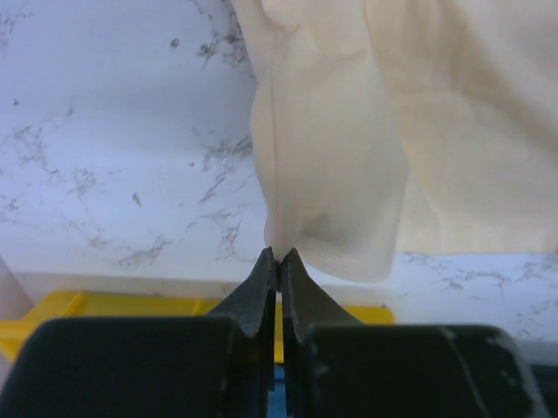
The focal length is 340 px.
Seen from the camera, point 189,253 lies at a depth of 29.6 centimeters.
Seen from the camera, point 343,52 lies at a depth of 18.4 centimeters.
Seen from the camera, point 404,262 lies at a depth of 26.7 centimeters.
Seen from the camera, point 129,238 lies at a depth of 29.6 centimeters.
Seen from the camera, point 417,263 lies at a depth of 26.6 centimeters.
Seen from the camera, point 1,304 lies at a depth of 34.1 centimeters.
